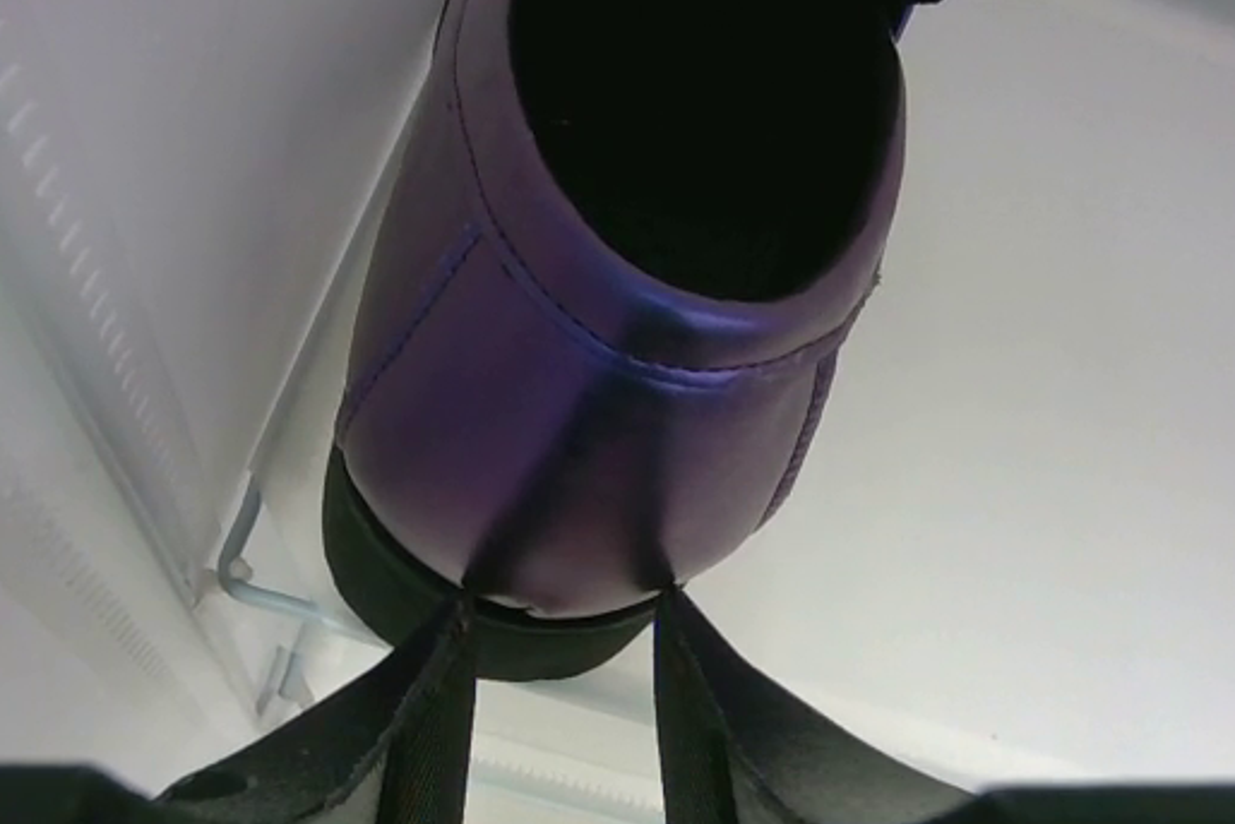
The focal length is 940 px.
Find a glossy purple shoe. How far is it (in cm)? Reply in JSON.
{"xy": [664, 323], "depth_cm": 10.0}
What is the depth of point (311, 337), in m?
0.207
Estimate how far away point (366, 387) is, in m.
0.133
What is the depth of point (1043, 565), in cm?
22.5
